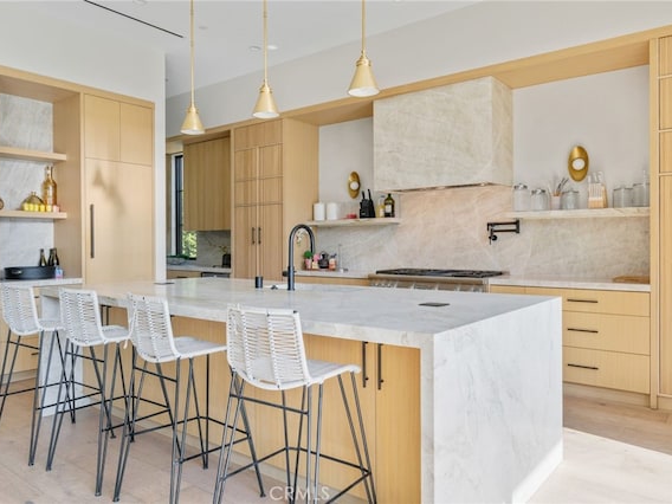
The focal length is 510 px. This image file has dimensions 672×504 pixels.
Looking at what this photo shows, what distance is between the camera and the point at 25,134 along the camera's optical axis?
15.8ft

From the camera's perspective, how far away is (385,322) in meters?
1.84

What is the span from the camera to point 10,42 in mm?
4260

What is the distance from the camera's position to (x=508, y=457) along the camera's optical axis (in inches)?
82.5

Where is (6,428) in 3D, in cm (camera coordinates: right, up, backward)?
(-208, -112, -317)

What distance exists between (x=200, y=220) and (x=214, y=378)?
175 inches

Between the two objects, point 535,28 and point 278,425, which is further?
point 535,28

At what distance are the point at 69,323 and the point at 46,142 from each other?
3070 mm

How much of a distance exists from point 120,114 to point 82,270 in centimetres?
161

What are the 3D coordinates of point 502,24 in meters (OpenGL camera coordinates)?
(1.33, 1.83, -4.16)

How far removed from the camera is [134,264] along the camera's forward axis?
206 inches

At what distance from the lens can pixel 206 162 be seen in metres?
6.83

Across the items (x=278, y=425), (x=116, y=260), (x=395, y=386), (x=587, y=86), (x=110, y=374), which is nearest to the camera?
(x=395, y=386)

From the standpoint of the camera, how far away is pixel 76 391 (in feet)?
11.8

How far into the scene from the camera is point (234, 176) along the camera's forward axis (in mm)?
6086

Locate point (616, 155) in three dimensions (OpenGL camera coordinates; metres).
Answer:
(2.23, 0.77, -4.13)

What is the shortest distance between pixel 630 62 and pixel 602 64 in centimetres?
18

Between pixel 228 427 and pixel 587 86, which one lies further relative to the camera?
pixel 587 86

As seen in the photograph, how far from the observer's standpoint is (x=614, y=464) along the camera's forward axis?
2682 mm

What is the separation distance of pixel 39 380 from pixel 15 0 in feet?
10.5

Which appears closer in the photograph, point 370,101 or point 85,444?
point 85,444

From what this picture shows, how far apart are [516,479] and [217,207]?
5.36 metres

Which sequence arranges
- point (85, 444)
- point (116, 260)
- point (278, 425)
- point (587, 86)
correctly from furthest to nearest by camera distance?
1. point (116, 260)
2. point (587, 86)
3. point (85, 444)
4. point (278, 425)
